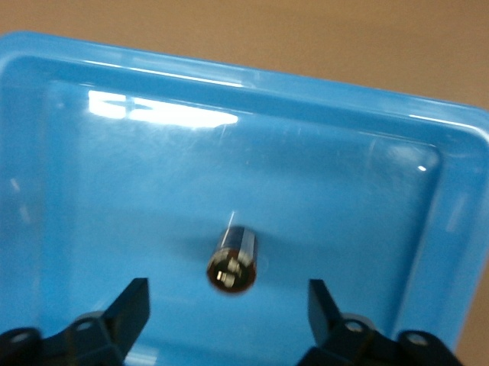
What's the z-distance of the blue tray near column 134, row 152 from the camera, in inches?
Approximately 8.3 in.
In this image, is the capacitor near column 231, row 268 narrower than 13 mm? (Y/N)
N.
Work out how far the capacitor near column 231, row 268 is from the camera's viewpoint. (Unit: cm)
Approximately 17.1 cm.
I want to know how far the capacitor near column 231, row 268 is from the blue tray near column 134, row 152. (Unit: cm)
Approximately 11.0 cm.
